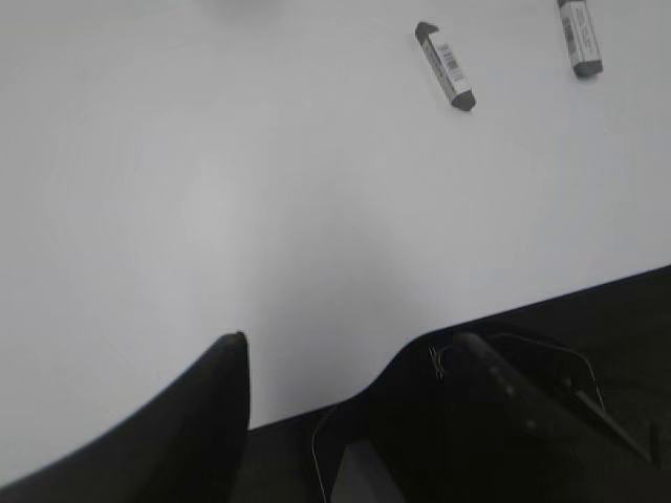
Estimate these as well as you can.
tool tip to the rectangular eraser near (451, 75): 259 mm
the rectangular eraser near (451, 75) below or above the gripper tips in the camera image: above
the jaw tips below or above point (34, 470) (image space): above
